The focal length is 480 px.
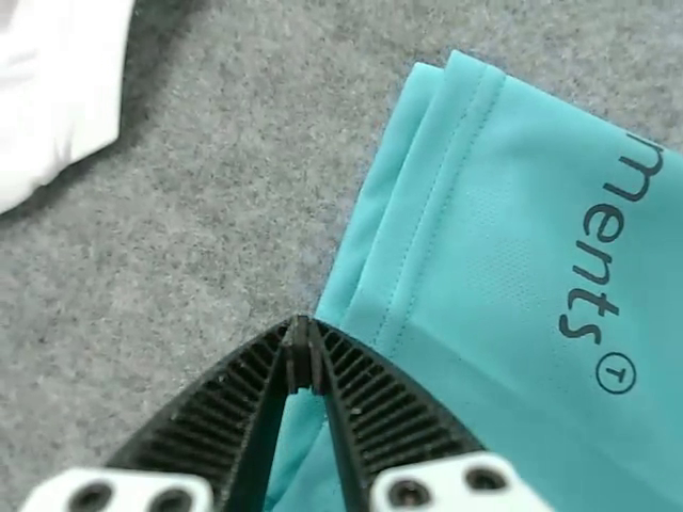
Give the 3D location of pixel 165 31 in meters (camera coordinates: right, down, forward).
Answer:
(-0.054, -0.073, 0.161)

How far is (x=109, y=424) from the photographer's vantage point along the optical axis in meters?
0.151

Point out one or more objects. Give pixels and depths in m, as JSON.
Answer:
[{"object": "cloth", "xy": [512, 245], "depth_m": 0.142}]

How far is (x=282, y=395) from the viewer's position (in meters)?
0.115

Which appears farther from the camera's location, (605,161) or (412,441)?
(605,161)

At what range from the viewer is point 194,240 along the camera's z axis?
6.14 inches

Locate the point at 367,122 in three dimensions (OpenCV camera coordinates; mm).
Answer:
(12, -42, 159)

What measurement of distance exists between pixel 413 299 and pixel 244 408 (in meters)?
0.063

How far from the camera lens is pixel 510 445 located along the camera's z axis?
0.140 meters

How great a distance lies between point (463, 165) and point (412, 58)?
4.3cm

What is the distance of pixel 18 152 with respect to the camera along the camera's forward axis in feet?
0.487

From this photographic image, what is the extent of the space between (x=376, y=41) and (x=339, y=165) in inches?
1.71

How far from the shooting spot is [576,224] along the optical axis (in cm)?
14.2

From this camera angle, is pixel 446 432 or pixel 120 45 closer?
pixel 446 432

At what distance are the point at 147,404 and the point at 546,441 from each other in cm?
12.0

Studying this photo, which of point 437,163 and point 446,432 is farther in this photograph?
point 437,163

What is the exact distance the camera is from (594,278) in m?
0.142

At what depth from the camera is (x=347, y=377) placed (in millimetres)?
104
